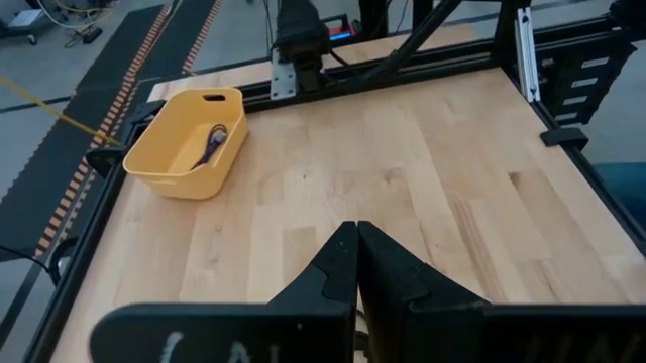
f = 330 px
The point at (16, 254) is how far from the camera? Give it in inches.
Around 62.0 inches.
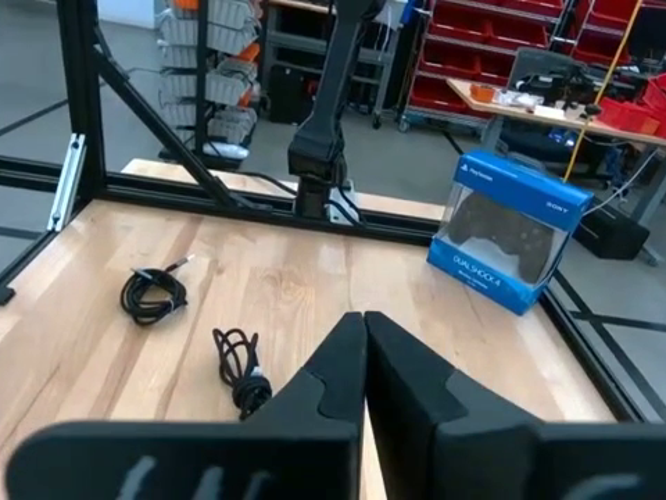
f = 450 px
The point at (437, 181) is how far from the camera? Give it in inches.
Around 132.0 inches.
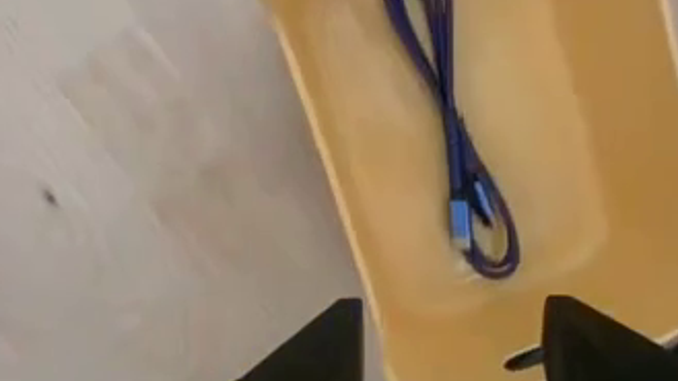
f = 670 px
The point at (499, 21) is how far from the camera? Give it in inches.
Around 12.4 inches.
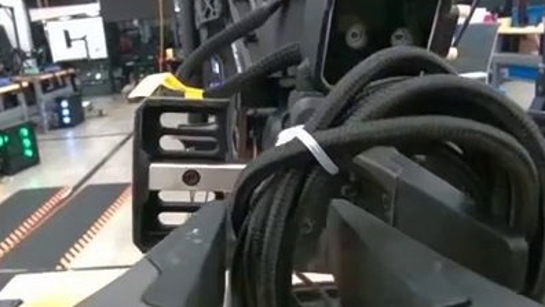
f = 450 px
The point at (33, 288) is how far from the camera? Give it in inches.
Around 25.8 inches.
